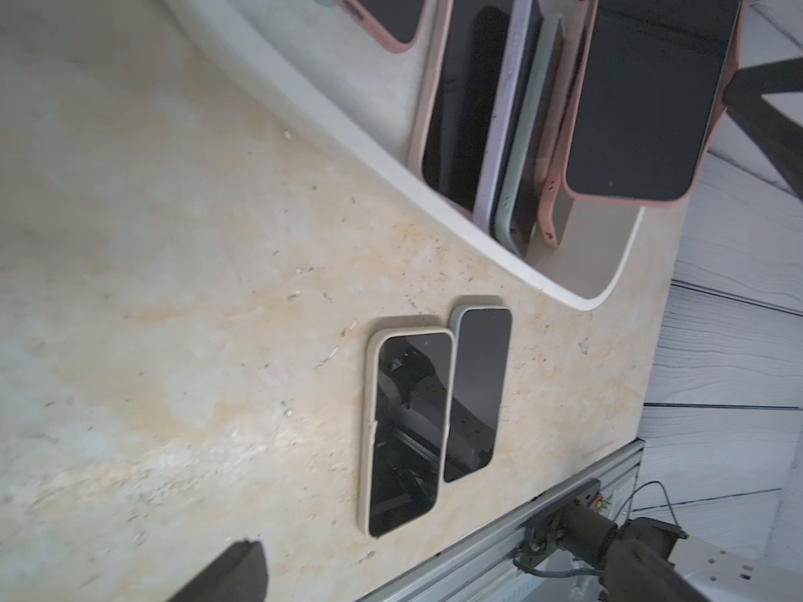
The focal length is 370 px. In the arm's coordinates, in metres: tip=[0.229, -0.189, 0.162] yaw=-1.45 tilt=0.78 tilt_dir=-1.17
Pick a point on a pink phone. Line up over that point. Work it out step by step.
Pink phone: pixel (388, 12)
Spot straight below the gripper: (235, 384)
Offset right in the image ≈ 0.088 m
Offset up in the image ≈ 0.175 m
Image right, in the arm's axes = (cos(yaw), sin(yaw)) = (cos(-1.45), sin(-1.45)) = (0.121, -0.993)
Image up, in the arm's axes = (-sin(yaw), cos(yaw)) = (0.993, 0.121)
Move = offset right · image right + offset up · image up = 0.088 · (0.121, -0.993) + 0.175 · (0.993, 0.121) = (0.184, -0.066) m
New position = tip + move = (0.229, -0.189) + (0.184, -0.066) = (0.413, -0.255) m
Distance to move = √(0.184² + (-0.066)²) = 0.195 m
Lined up before moving (within 0.02 m)? 0.195 ≥ 0.02, so no
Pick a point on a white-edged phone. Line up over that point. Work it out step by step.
White-edged phone: pixel (410, 362)
Spot straight below the gripper: (235, 384)
Offset right in the image ≈ 0.111 m
Offset up in the image ≈ -0.012 m (measured parallel to the ground, though from here the point appears above the landing spot)
Image right, in the arm's axes = (cos(yaw), sin(yaw)) = (cos(-1.45), sin(-1.45)) = (0.121, -0.993)
Image up, in the arm's axes = (-sin(yaw), cos(yaw)) = (0.993, 0.121)
Move = offset right · image right + offset up · image up = 0.111 · (0.121, -0.993) + (-0.012) · (0.993, 0.121) = (0.002, -0.112) m
New position = tip + move = (0.229, -0.189) + (0.002, -0.112) = (0.231, -0.301) m
Distance to move = √(0.002² + (-0.112)²) = 0.112 m
Lined up before moving (within 0.02 m)? 0.112 ≥ 0.02, so no
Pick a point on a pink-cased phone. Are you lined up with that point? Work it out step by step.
Pink-cased phone: pixel (355, 14)
Spot straight below the gripper: (235, 384)
Offset right in the image ≈ 0.071 m
Offset up in the image ≈ 0.171 m
Image right, in the arm's axes = (cos(yaw), sin(yaw)) = (cos(-1.45), sin(-1.45)) = (0.121, -0.993)
Image up, in the arm's axes = (-sin(yaw), cos(yaw)) = (0.993, 0.121)
Move = offset right · image right + offset up · image up = 0.071 · (0.121, -0.993) + 0.171 · (0.993, 0.121) = (0.178, -0.050) m
New position = tip + move = (0.229, -0.189) + (0.178, -0.050) = (0.407, -0.239) m
Distance to move = √(0.178² + (-0.050)²) = 0.185 m
Lined up (within 0.02 m)? 0.185 ≥ 0.02, so no
